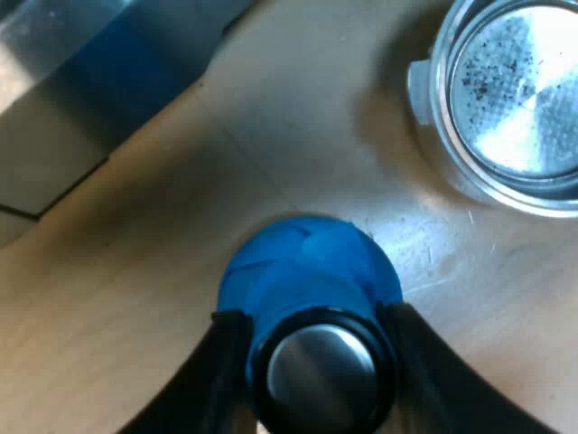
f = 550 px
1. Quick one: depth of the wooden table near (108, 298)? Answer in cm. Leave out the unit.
15.5
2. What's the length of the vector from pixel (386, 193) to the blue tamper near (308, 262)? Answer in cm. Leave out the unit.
4.1
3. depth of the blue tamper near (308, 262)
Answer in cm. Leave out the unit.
12.8
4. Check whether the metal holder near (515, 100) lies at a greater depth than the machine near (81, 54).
Yes
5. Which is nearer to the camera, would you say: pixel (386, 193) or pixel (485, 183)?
pixel (485, 183)
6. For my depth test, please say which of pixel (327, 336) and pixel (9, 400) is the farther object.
pixel (9, 400)
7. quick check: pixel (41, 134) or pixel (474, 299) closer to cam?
pixel (41, 134)
